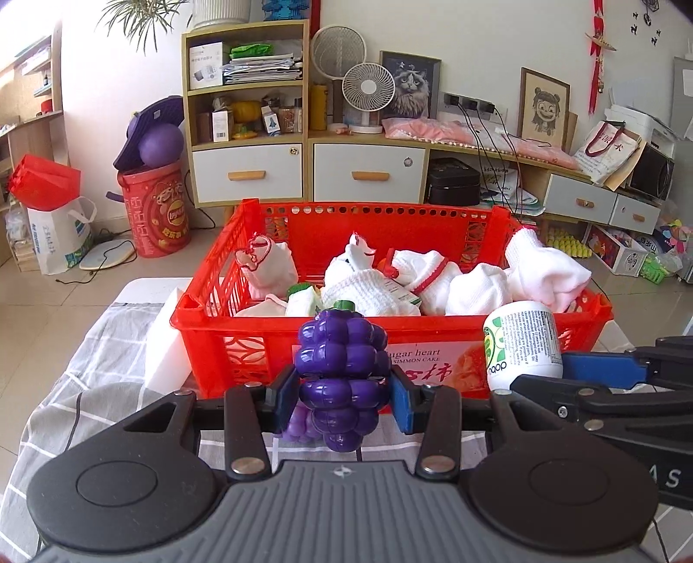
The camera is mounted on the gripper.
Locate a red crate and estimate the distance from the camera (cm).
(269, 341), 22.6 cm

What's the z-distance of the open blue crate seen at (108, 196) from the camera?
I can't spot any open blue crate.

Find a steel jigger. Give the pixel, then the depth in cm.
This photo doesn't show any steel jigger.

